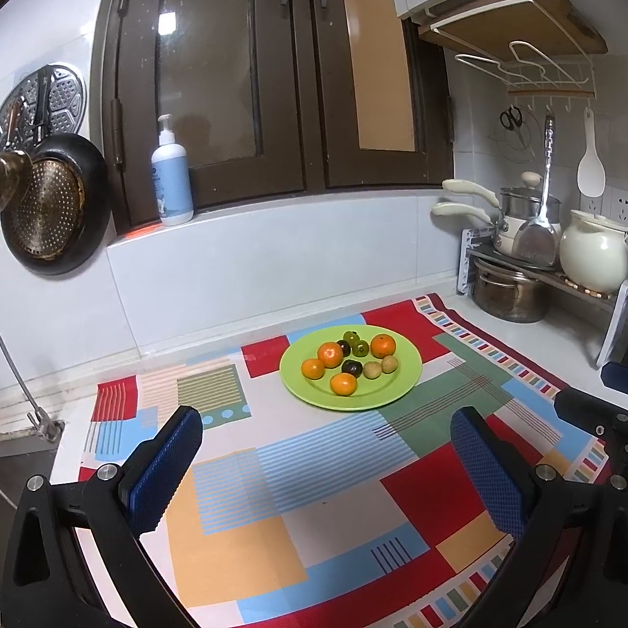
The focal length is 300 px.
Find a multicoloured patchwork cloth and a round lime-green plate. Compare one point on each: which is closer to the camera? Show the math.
Multicoloured patchwork cloth: pixel (303, 516), depth ≈ 25.9 cm
Round lime-green plate: pixel (372, 393), depth ≈ 40.8 cm
Depths: 25.9 < 40.8
Answer: multicoloured patchwork cloth
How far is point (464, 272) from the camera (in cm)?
65.5
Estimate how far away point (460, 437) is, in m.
0.098
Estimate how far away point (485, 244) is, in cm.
62.0
